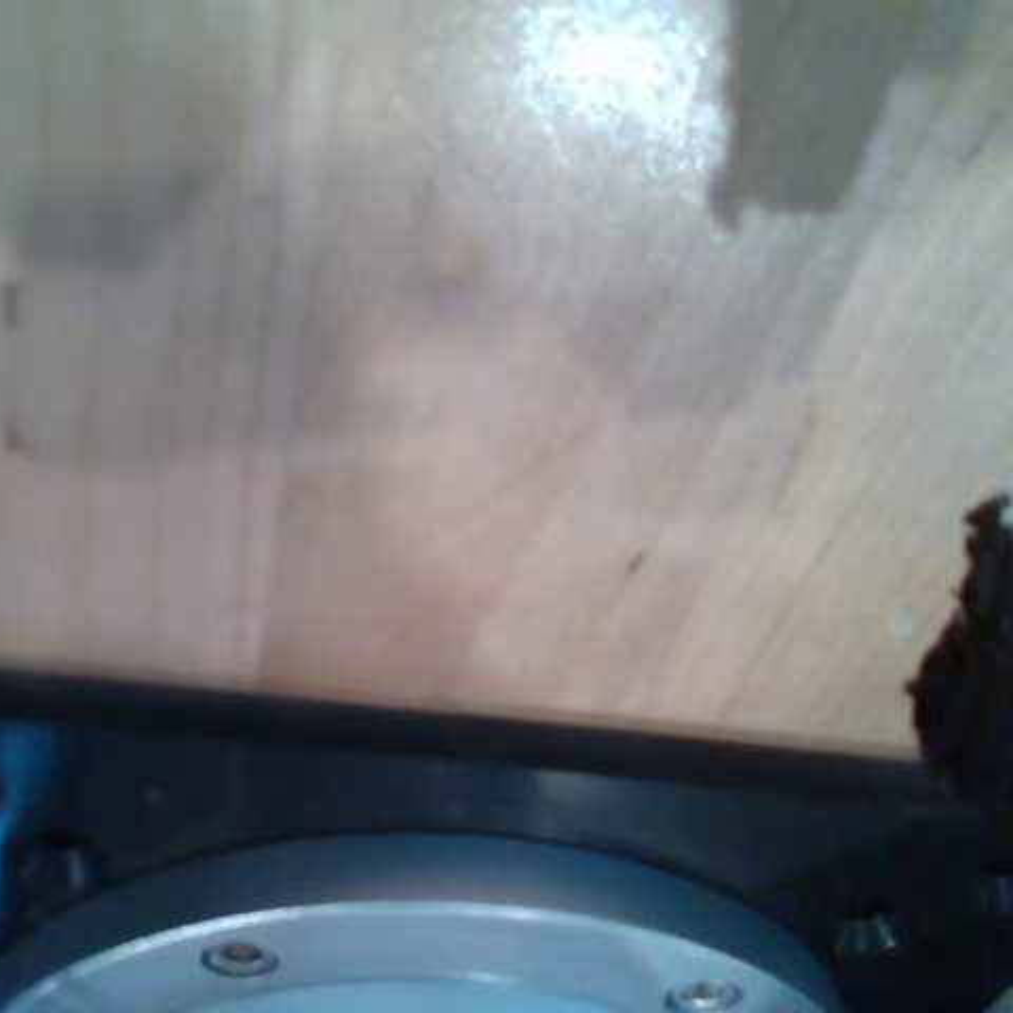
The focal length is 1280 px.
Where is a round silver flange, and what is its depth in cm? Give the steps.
Position in the image: (340, 923)
Edge pixels: (49, 924), (775, 924)
Span in pixels = 775 - 49 = 726 px
Physical span ~ 8.3 cm
Distance from the camera = focal length * physical span / span in pixels = 1280 * 8.3 / 726 = 14.6 cm
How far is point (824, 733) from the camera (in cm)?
14.2
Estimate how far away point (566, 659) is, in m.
0.134
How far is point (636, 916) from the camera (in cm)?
13.9
